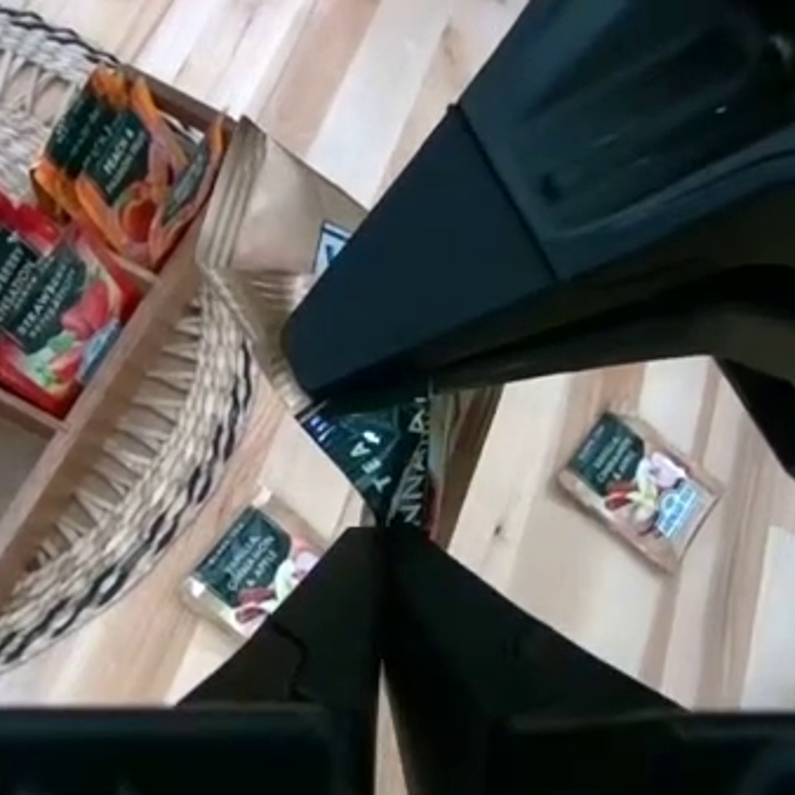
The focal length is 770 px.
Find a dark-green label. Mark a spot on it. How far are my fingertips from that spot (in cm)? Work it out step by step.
Where the fingertips would meet: pixel (383, 564), depth ≈ 11.0 cm
Dark-green label: pixel (243, 563), depth ≈ 35.2 cm
Forward = object depth - fingertip depth = 35.2 - 11.0 = 24.2 cm
Right of the fingertips ≈ -4.2 cm
Down from the fingertips ≈ 4.2 cm
Total distance = √(forward² + right² + down²) = √(24.2² + (-4.2)² + 4.2²) = 24.9 cm
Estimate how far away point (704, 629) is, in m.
0.39
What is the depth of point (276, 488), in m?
0.37
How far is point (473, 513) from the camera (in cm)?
38.3
